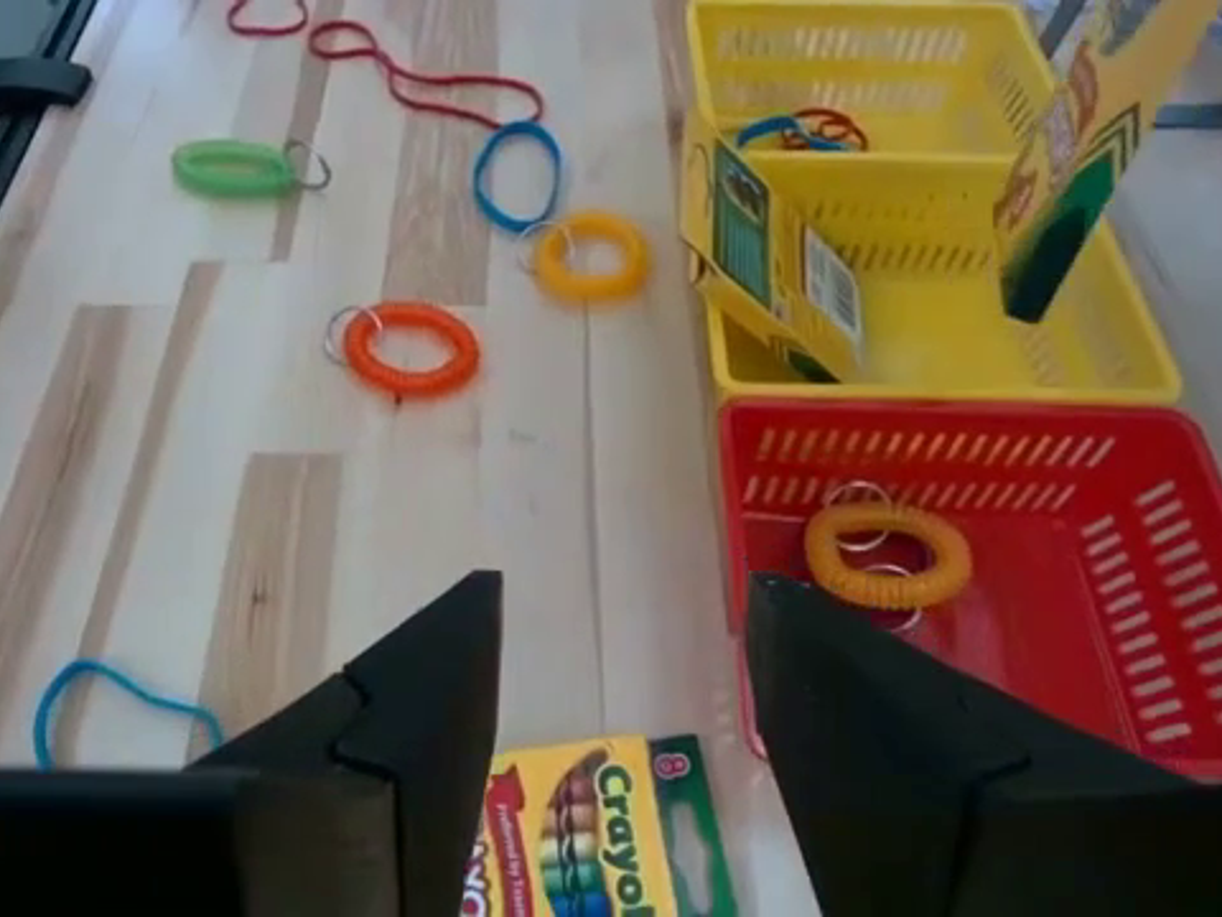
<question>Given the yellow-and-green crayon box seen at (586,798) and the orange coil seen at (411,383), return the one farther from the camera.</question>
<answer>the orange coil</answer>
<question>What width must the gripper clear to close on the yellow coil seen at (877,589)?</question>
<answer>5.3 centimetres</answer>
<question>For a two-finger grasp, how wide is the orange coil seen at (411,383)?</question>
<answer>5.4 centimetres</answer>
